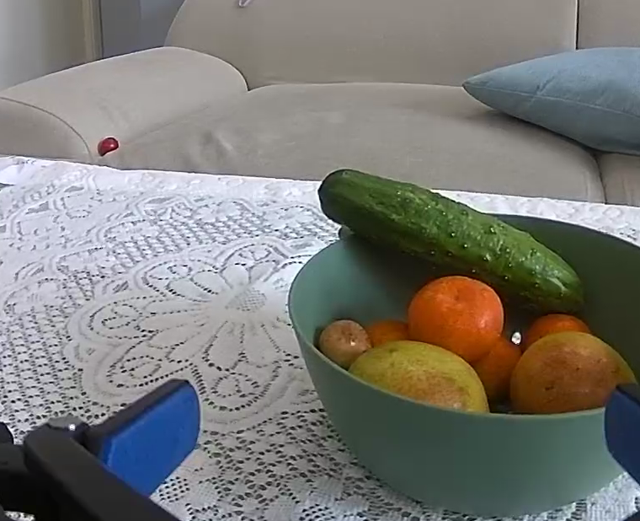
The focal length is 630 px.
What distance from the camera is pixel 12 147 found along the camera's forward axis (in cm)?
96.9

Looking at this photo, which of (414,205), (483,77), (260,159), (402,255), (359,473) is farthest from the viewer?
(483,77)

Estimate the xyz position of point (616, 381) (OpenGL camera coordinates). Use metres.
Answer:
(0.132, -0.056, -0.258)

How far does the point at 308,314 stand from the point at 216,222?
0.323 m

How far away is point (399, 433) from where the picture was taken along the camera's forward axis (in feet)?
0.739

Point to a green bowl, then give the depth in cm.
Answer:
(471,454), 21.6 cm

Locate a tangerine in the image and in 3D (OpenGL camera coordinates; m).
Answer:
[456,316], at (0.064, -0.027, -0.294)

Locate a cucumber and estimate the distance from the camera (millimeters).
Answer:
(448,239), 325 millimeters

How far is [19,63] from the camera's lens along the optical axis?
2.575m

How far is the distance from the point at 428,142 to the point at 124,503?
0.788 m

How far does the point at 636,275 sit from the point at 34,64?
2.963 metres

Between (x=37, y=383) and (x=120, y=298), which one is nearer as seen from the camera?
(x=37, y=383)

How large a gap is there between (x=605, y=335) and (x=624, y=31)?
1.111m

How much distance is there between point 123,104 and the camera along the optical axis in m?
1.060

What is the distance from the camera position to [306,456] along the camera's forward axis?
30.3 cm

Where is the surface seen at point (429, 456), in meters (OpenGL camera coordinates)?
(0.040, -0.073, -0.225)

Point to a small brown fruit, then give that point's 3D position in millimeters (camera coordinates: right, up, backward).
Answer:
[344,339], at (12, -38, -303)

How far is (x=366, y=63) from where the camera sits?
1350mm

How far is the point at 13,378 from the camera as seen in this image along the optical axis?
0.372 m

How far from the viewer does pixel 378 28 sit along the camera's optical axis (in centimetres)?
133.8

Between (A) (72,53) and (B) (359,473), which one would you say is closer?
(B) (359,473)

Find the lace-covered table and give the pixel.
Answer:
(95, 293)
